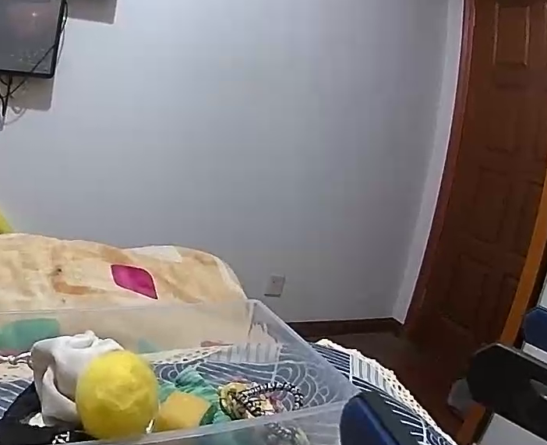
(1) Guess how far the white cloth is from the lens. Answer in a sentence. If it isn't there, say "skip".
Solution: Its depth is about 22.8 cm.
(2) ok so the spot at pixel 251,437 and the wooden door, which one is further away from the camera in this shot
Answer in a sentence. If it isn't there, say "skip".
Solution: That's the wooden door.
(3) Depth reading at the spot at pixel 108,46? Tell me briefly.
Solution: Somewhere near 146.4 cm.
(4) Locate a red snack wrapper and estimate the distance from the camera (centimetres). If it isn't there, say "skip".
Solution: skip
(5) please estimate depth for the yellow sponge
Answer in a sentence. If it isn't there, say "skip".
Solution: I'd say 25.7 cm.
